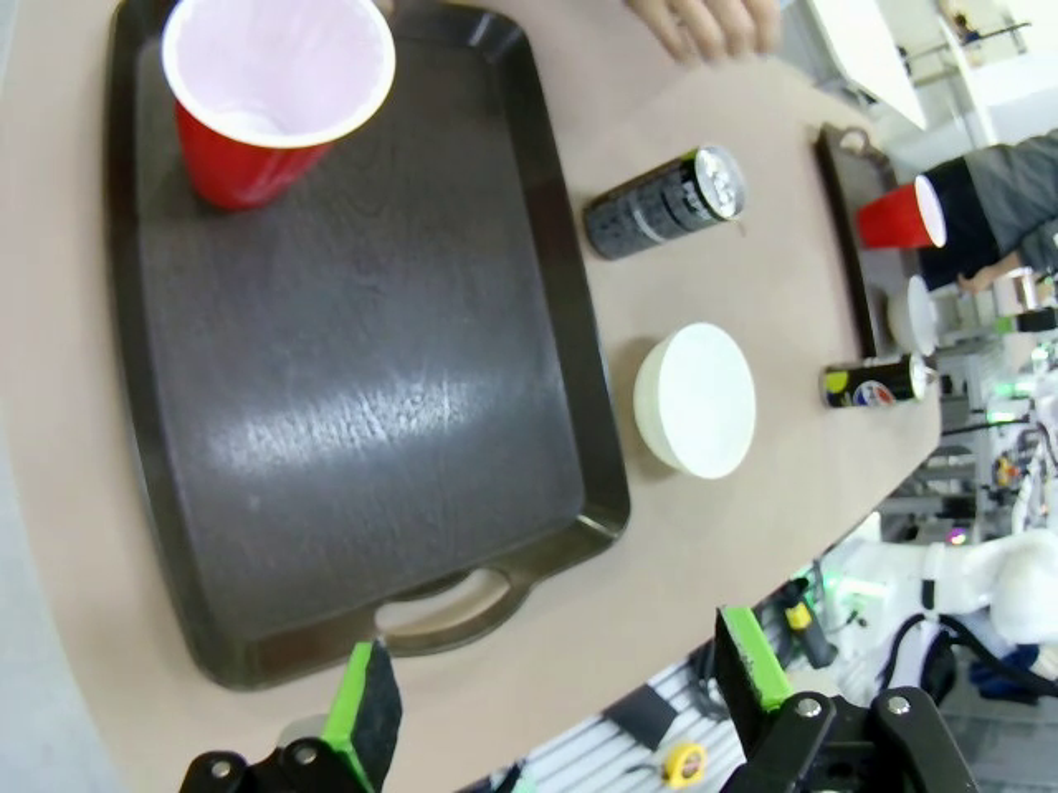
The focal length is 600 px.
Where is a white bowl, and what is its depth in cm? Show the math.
Pixel: (698, 402)
Opposite edges: (695, 322), (695, 476)
Span in pixels = 476 - 322 = 154 px
Physical span: about 11.1 cm
Distance from the camera = focal length * physical span / span in pixels = 600 * 11.1 / 154 = 43.2 cm
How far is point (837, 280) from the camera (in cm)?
61.3
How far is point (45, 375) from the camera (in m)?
0.227
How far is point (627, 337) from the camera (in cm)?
43.2
